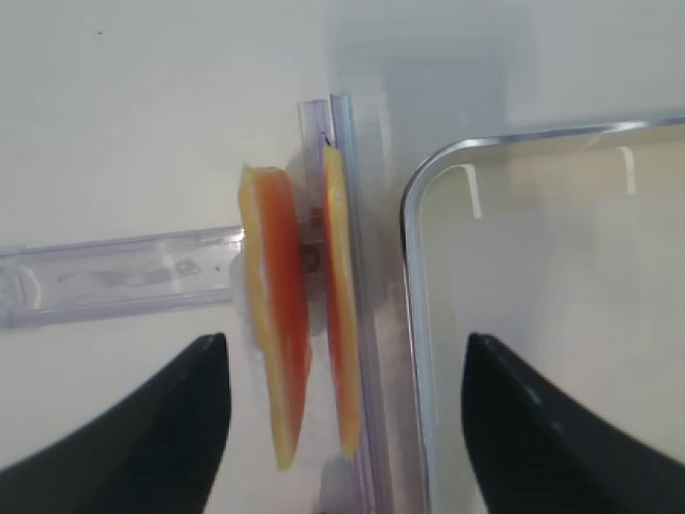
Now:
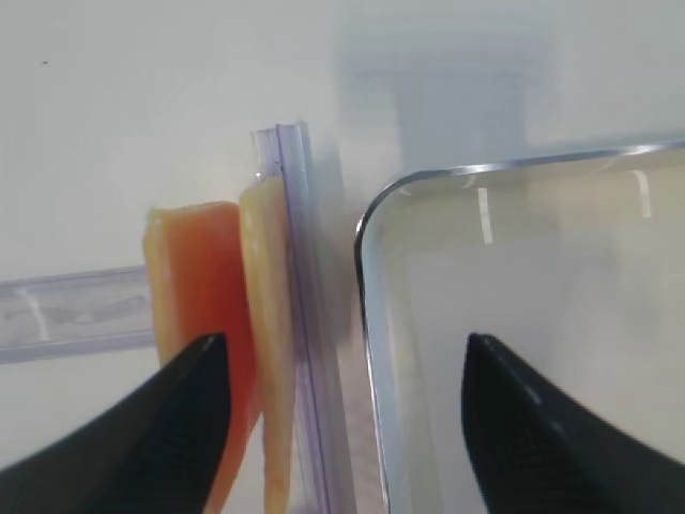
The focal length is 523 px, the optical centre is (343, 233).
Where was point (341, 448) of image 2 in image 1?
[377, 404]
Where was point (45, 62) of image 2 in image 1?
[100, 33]
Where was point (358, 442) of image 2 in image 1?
[392, 399]
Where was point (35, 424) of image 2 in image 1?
[86, 382]
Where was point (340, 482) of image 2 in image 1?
[375, 436]
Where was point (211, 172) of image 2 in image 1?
[259, 142]
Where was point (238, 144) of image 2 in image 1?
[285, 114]
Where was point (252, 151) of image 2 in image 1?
[299, 122]
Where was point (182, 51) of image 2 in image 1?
[234, 24]
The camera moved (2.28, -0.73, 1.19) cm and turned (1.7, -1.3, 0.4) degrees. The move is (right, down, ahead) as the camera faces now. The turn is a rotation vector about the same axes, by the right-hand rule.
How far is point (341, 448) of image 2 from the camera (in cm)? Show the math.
In image 1: (377, 404)
Lens distortion: small
Without the rotation = (377, 404) rotated by (-1.7, 1.3, -0.4) degrees = (391, 421)
Disparity in x = 391 - 341 = 50 px
Pixels from centre = 391 - 343 = 48 px
Depth = (focal length · move right - pixels from centre · move ahead) / disparity = (523 · 2.28 - 48 · 1.19) / 50 = (1192.44 - 57.12) / 50 = 1135.32 / 50 = 22.7 cm
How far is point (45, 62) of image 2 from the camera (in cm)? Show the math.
In image 1: (100, 33)
Lens distortion: small
Without the rotation = (100, 33) rotated by (-1.7, 1.3, -0.4) degrees = (115, 54)
Disparity in x = 115 - 45 = 70 px
Pixels from centre = 115 - 343 = -228 px
Depth = (focal length · move right - pixels from centre · move ahead) / disparity = (523 · 2.28 - (-228) · 1.19) / 70 = (1192.44 - (-271.32)) / 70 = 1463.76 / 70 = 20.9 cm
